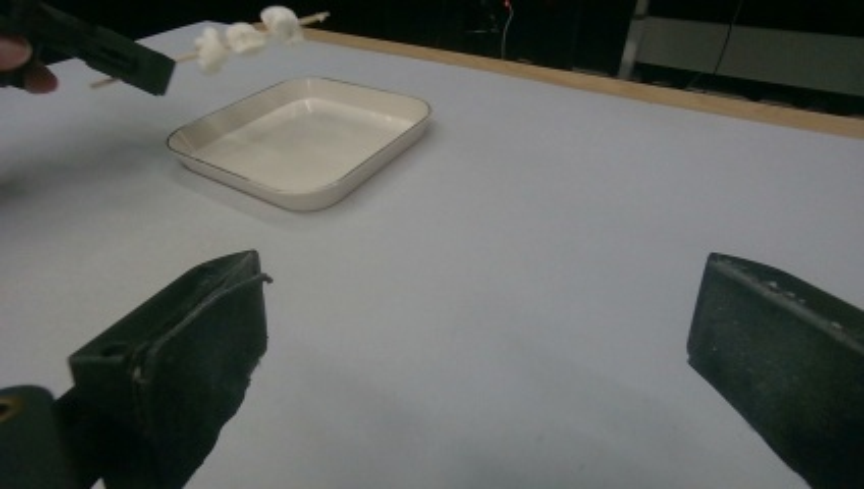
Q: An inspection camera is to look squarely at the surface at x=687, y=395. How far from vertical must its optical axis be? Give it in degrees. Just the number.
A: 0
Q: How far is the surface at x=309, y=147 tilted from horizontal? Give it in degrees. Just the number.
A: 0
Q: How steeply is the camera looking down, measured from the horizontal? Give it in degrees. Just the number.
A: 41
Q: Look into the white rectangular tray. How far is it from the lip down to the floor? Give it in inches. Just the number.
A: 0.7
